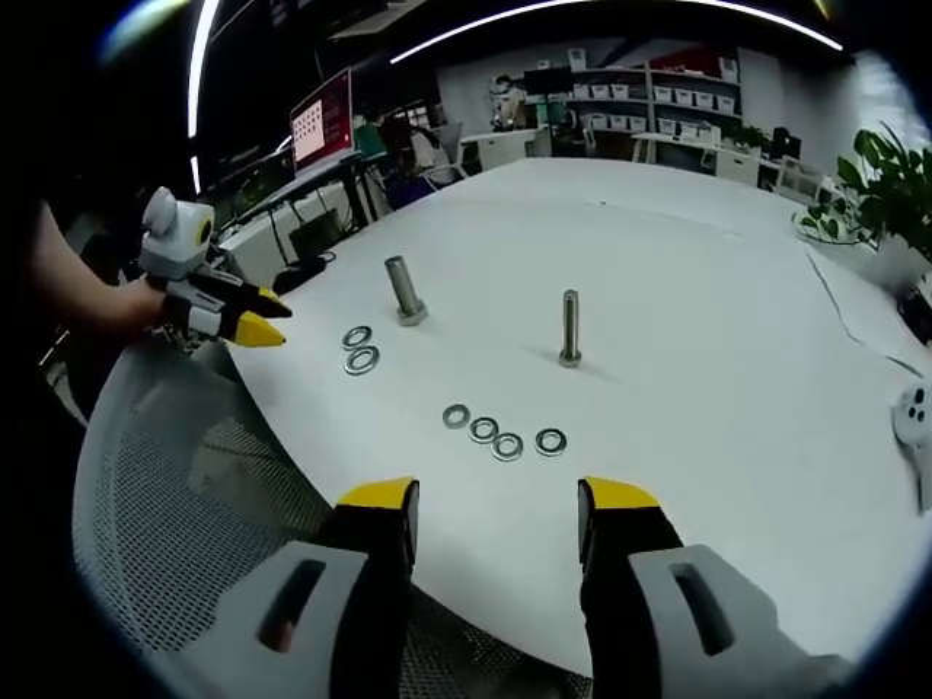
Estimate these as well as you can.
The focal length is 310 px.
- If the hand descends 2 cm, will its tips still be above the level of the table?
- Yes
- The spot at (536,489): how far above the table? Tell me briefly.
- Its height is 0.0 cm.
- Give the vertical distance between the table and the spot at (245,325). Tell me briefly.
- Its height is 8.2 cm.
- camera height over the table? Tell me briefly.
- The camera is at 17.2 cm.
